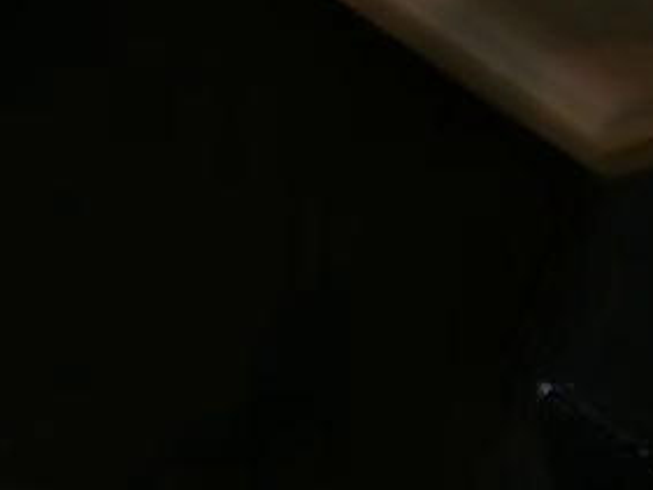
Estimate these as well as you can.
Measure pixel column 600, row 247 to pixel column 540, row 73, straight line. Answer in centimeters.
approximately 13.5 centimeters

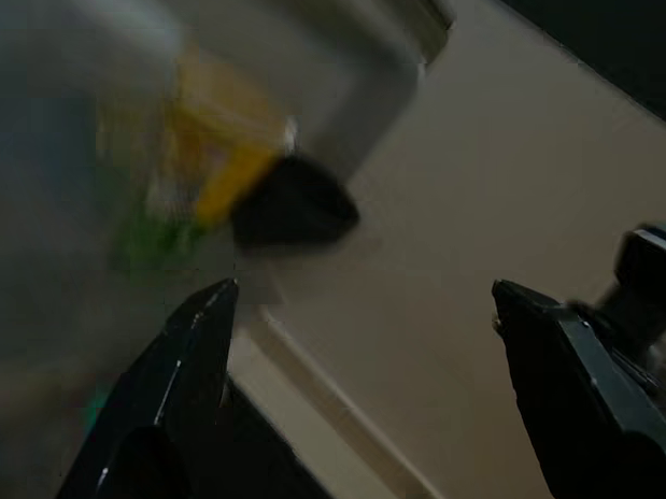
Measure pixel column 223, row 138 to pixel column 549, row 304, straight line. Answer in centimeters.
approximately 15.8 centimeters

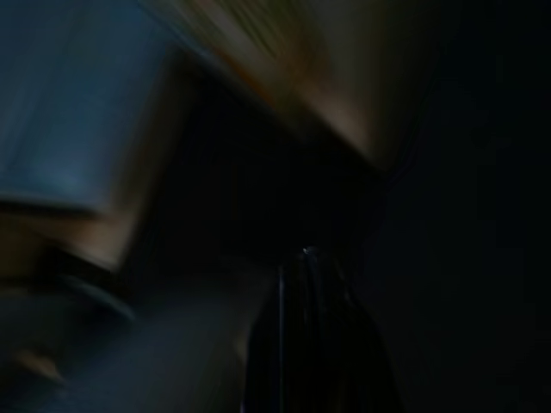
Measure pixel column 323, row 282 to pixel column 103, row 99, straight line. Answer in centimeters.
approximately 65.6 centimeters

